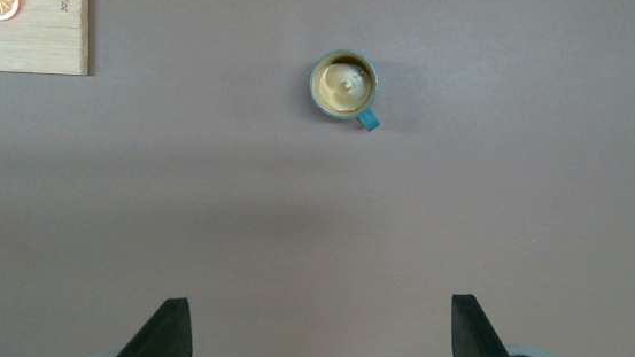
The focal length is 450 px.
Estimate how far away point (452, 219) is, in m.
0.63
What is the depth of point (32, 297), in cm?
65.6
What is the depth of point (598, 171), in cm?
62.2
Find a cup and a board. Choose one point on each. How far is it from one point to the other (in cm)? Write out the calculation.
Cup: pixel (343, 80), depth ≈ 61.5 cm
Board: pixel (43, 40), depth ≈ 61.0 cm
Difference in the image plane ≈ 42.1 cm
Depth difference = 61.5 - 61.0 = 0.5 cm
Distance = √(difference in the image plane² + depth difference²) = √(42.1² + 0.5²) = 42.1 cm
